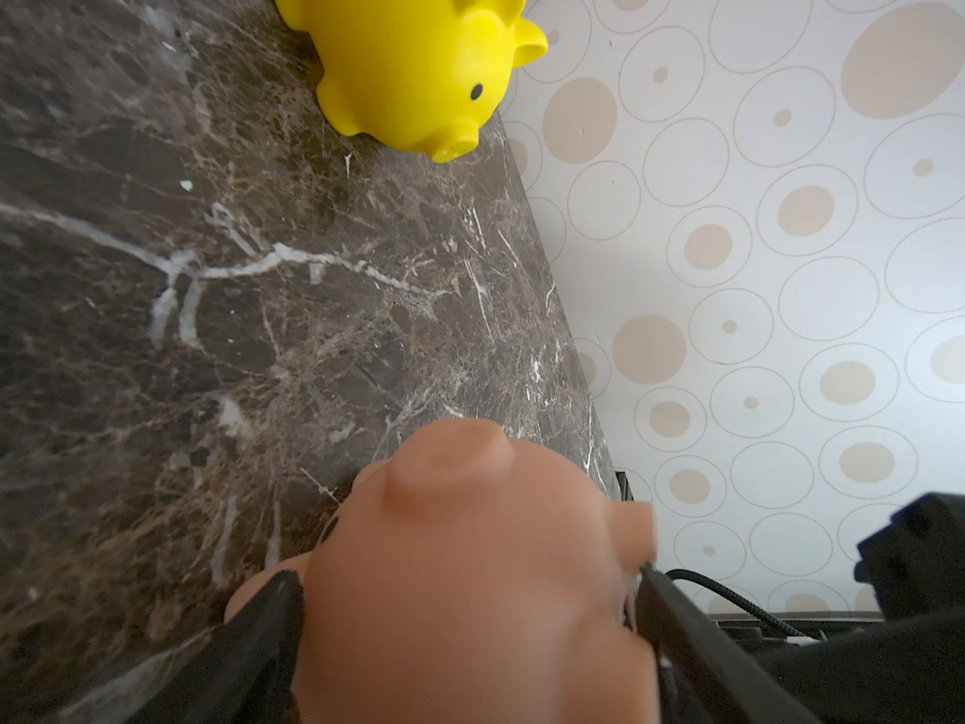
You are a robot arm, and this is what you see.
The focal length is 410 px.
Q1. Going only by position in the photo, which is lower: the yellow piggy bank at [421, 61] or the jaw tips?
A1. The jaw tips are lower in the photo.

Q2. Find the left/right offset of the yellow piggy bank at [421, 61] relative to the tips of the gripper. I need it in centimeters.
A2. Around 2.0 centimeters left.

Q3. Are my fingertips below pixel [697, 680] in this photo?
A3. No.

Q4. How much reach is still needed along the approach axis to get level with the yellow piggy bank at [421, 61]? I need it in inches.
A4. 6.4 inches from the fingertips.

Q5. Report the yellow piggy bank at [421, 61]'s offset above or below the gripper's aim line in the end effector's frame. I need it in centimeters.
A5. Shift 11.9 centimeters up.

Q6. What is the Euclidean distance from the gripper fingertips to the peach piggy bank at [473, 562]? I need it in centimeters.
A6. About 1.6 centimeters.

